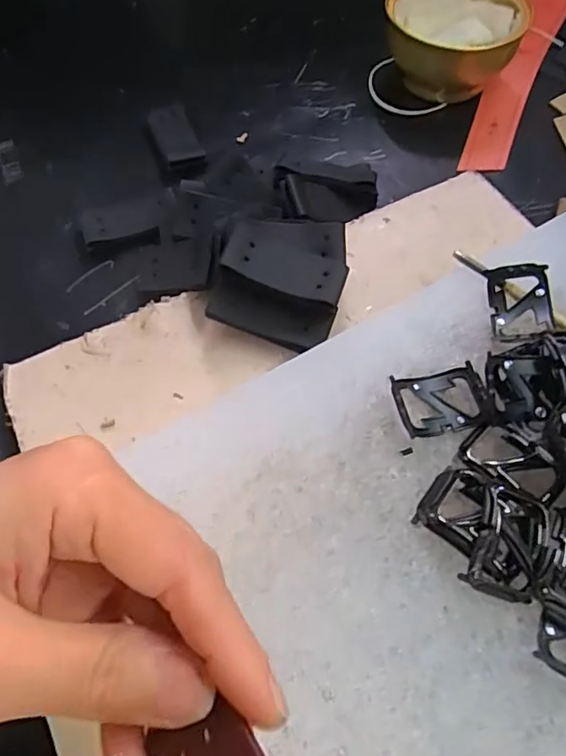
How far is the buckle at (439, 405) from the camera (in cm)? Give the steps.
Edge pixels: (396, 408), (485, 391)
Real span: about 3.9 cm
Span in pixels = sqrt((485 - 396)^2 + (408 - 391)^2) = 91 px
Focal length: about 560 px
Distance = focal length * real span / span in pixels = 560 * 3.9 / 91 = 24.0 cm
